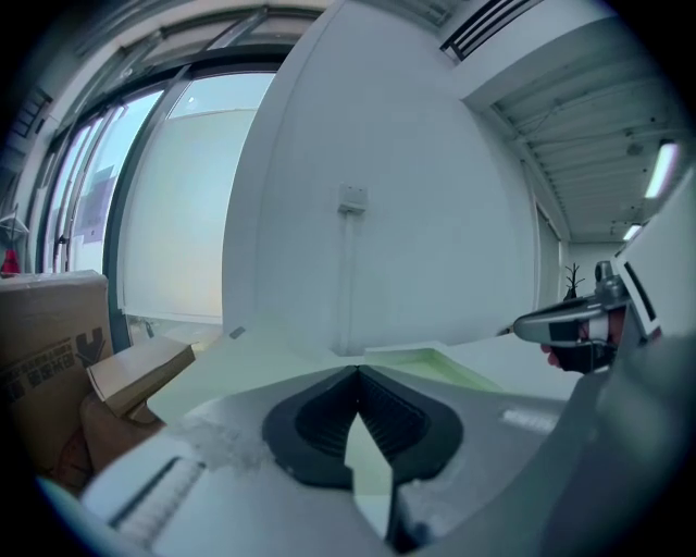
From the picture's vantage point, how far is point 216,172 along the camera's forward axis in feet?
1.923

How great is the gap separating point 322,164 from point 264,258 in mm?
351

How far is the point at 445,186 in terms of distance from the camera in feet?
2.046

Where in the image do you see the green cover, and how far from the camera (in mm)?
[448, 370], 365 mm

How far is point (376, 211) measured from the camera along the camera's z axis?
1.744 feet

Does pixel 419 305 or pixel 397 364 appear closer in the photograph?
pixel 397 364

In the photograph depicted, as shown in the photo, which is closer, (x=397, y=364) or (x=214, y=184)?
(x=397, y=364)

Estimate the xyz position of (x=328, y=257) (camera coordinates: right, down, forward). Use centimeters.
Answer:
(-6.9, -7.7, 48.9)

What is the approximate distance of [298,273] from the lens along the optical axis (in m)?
0.463

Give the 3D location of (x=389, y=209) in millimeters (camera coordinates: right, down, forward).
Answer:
(136, -261, 545)

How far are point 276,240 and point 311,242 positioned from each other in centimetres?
10.1

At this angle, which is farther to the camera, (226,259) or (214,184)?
(214,184)

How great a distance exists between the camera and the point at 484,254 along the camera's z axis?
2.414 ft

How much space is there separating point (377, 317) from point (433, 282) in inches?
10.88

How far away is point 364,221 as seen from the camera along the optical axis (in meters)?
0.521

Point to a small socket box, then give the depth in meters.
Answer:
(351, 200), 0.476 meters

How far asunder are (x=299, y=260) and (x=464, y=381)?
0.549 meters

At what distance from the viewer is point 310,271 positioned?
0.473 meters

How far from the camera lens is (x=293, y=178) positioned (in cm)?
43.7
